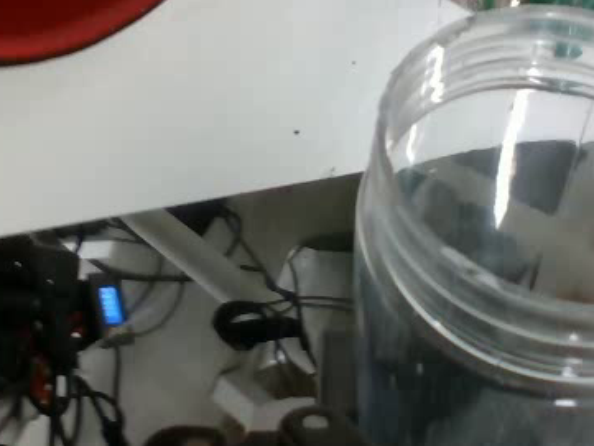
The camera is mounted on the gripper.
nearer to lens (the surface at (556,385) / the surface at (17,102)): the surface at (556,385)
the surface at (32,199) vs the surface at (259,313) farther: the surface at (259,313)
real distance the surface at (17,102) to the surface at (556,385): 25.7 cm
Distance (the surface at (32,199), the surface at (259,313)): 47.1 cm
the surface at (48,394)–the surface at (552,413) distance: 65.7 cm
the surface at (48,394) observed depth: 75.9 cm
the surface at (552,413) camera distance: 15.0 cm
